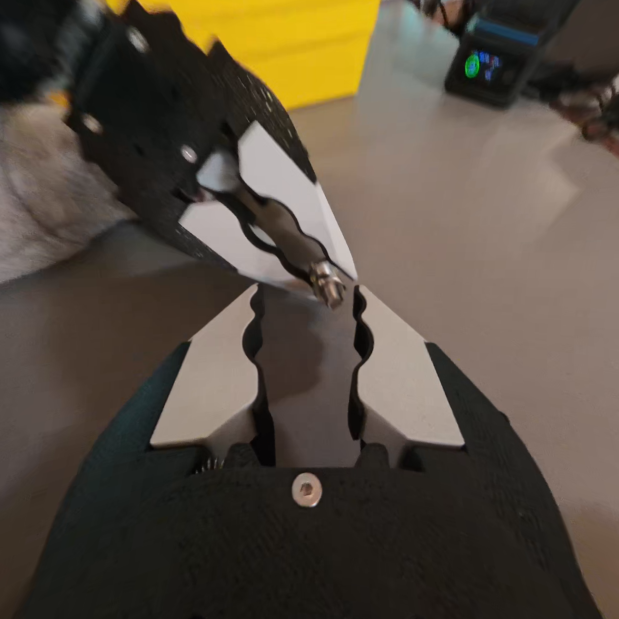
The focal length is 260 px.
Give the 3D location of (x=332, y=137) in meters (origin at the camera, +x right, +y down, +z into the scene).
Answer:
(0.023, -0.172, 0.260)

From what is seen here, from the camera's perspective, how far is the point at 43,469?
0.145 metres

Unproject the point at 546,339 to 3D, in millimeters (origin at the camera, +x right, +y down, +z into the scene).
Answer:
(159, 20, 175)

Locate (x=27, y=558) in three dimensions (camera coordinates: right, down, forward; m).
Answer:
(-0.140, 0.124, 0.129)

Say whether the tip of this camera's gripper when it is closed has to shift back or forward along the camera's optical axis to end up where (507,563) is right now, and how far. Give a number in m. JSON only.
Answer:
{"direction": "back", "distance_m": 0.112}

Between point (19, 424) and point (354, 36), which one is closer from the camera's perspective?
point (19, 424)

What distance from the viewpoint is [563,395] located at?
16.0cm

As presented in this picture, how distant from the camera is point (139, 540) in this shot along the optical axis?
0.044 meters

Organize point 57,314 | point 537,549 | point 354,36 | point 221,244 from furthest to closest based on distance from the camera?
point 354,36, point 57,314, point 221,244, point 537,549

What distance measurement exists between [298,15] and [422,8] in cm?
30.9

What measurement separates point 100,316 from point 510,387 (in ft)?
0.906

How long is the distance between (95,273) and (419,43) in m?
0.460

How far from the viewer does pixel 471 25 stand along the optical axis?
24.8cm

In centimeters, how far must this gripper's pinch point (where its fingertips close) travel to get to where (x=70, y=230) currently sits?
18.0

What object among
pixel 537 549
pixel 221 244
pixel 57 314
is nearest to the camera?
pixel 537 549

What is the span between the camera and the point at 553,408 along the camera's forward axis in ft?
0.514

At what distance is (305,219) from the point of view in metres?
0.146

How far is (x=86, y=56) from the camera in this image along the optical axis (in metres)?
0.106

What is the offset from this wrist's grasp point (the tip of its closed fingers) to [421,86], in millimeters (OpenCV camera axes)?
(128, -240, 142)

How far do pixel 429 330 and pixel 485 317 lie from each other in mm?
42

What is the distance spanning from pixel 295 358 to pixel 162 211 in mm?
114

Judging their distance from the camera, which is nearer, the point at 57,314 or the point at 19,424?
the point at 19,424

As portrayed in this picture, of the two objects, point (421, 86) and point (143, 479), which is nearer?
point (143, 479)

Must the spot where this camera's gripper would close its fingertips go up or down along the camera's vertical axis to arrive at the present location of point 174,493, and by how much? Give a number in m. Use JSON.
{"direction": "down", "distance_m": 0.048}

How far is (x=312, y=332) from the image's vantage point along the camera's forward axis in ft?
0.582

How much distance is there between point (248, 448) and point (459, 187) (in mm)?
267

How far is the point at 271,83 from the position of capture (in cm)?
24.7
